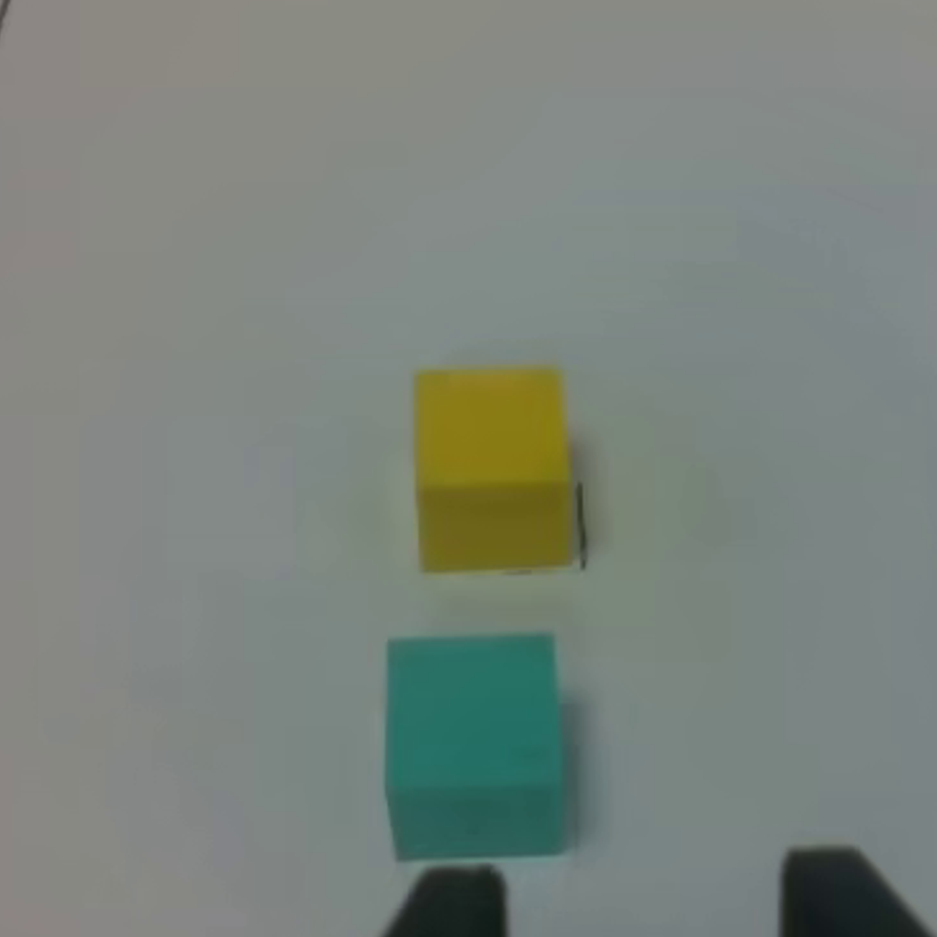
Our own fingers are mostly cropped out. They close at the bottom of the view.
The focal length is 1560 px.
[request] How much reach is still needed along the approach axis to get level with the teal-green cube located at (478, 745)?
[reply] About 212 mm
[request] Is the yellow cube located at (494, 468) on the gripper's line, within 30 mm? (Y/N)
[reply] N
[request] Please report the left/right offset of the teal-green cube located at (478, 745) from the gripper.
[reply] 19 mm to the left
